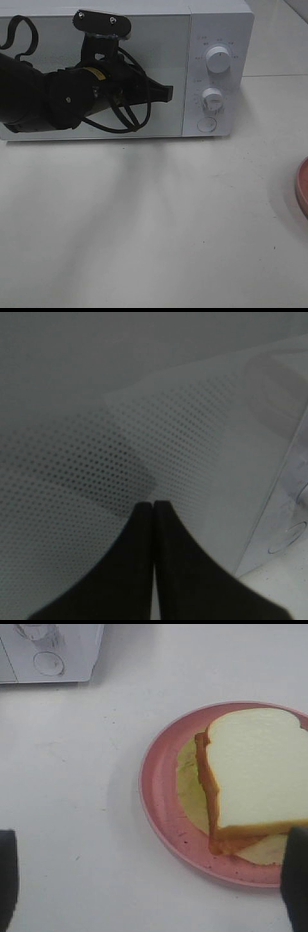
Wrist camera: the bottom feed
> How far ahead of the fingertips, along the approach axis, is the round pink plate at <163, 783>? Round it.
About 29 centimetres
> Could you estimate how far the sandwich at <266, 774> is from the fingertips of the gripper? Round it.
About 27 centimetres
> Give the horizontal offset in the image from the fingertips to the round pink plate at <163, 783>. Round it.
2 centimetres right
